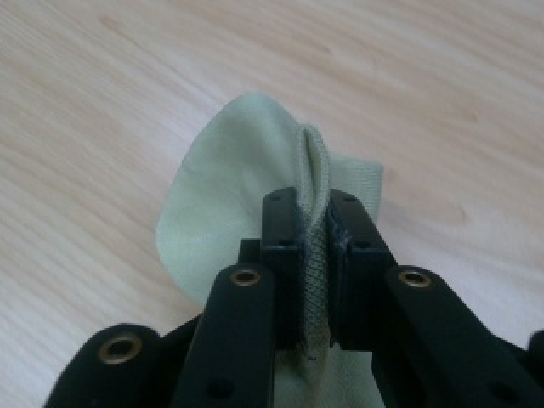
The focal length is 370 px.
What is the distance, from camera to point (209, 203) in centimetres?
16.6

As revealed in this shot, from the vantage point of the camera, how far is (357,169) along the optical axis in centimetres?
14.6

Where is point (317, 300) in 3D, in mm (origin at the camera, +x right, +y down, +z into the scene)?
(11, 23, 89)

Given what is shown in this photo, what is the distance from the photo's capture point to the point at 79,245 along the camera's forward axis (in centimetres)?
18.4

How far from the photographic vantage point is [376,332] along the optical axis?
0.08 meters

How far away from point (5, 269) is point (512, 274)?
250 mm

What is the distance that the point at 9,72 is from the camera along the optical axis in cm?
22.6

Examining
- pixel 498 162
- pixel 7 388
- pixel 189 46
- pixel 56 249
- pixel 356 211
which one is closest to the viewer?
pixel 356 211

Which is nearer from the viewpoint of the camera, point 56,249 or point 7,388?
point 7,388

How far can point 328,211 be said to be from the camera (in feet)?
0.30

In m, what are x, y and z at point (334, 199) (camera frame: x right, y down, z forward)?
(0.016, -0.001, 0.096)

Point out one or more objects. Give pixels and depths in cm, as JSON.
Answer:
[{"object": "pale green sock", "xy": [240, 191], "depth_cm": 16.6}]

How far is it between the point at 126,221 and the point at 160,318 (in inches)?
2.08

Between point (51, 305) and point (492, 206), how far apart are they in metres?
0.23

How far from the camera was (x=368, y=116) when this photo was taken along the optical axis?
0.715 ft

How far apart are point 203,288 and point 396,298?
0.11 m

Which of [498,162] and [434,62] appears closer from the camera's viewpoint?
[498,162]

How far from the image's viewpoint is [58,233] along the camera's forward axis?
0.19 m
